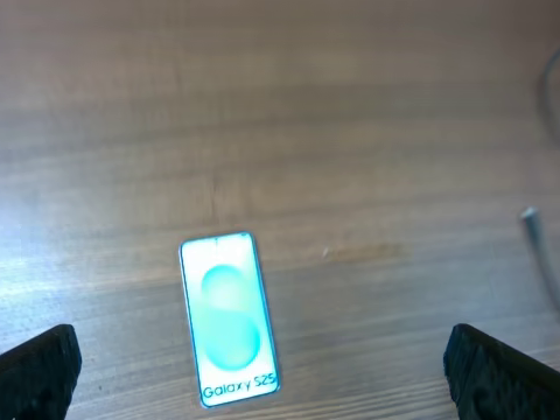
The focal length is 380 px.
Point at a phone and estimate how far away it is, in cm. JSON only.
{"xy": [222, 279], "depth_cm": 35.2}
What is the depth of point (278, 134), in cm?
40.7
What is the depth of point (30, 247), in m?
0.339
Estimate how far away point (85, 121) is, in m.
0.378
